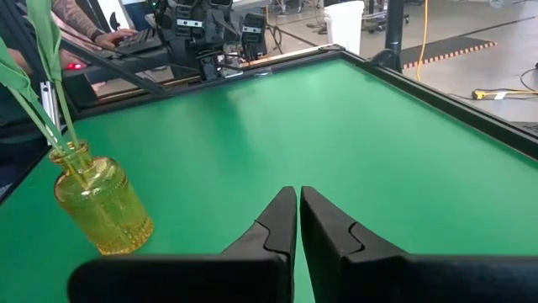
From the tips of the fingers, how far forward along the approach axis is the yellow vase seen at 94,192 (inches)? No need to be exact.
about 5 inches
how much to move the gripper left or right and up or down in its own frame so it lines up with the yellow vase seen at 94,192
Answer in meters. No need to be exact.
left by 0.18 meters and down by 0.07 meters
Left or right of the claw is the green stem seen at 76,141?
left
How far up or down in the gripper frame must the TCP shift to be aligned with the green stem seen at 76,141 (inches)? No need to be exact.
down by 1 inch
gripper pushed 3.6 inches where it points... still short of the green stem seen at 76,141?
yes
